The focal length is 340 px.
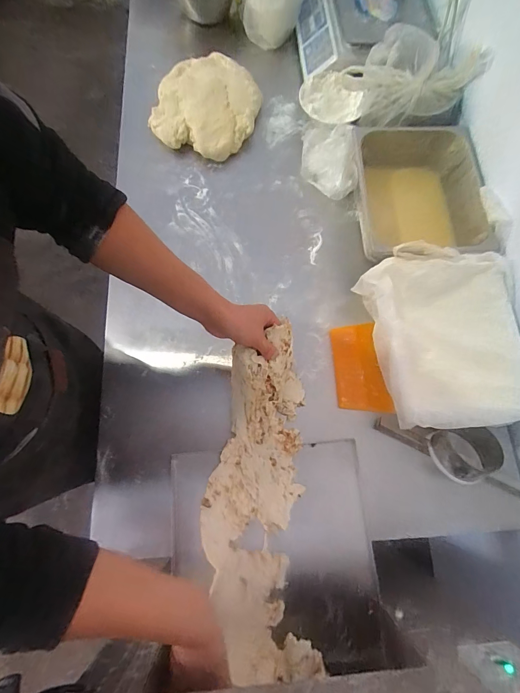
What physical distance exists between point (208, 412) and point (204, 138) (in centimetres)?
68.8

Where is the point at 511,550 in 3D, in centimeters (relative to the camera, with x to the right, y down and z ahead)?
(51.0, 41.3, 69.3)

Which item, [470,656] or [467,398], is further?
[467,398]

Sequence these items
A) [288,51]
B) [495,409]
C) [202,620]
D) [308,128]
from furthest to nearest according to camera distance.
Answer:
[288,51] > [308,128] > [495,409] > [202,620]

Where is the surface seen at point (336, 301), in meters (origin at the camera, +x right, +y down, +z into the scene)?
(0.168, -0.099, 0.753)

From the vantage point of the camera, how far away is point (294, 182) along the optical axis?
33.56 inches

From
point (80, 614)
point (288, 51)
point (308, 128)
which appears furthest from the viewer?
point (288, 51)

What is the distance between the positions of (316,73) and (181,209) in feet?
1.68

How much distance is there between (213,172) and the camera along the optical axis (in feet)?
2.84

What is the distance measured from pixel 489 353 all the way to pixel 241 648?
0.66 m

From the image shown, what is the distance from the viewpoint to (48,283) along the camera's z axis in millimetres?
1565

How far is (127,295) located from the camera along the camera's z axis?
719mm

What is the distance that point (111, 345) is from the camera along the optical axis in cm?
70.7

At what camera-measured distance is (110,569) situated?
1.384 feet

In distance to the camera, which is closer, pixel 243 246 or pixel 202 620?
pixel 202 620

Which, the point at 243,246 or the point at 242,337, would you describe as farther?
the point at 243,246

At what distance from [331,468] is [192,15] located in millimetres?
1345

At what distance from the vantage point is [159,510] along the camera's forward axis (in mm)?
670

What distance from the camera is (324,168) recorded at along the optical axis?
0.82 meters

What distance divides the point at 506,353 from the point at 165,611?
0.69 meters

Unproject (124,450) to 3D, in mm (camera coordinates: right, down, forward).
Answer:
(-260, 200, 659)

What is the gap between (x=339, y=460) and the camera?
0.65 meters

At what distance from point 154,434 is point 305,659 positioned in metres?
0.44
